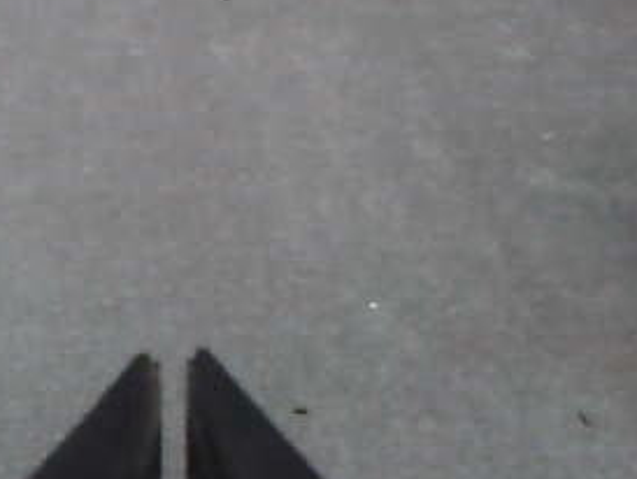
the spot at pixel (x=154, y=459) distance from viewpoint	11 centimeters
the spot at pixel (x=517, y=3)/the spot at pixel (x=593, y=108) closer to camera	the spot at pixel (x=593, y=108)
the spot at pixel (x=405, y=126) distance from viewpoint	39 centimeters
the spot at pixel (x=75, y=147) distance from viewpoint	36 centimeters
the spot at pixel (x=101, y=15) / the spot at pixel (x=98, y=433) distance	37 centimeters
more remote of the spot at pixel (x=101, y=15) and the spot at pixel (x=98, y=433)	the spot at pixel (x=101, y=15)
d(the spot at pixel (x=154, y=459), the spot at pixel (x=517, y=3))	41 centimeters
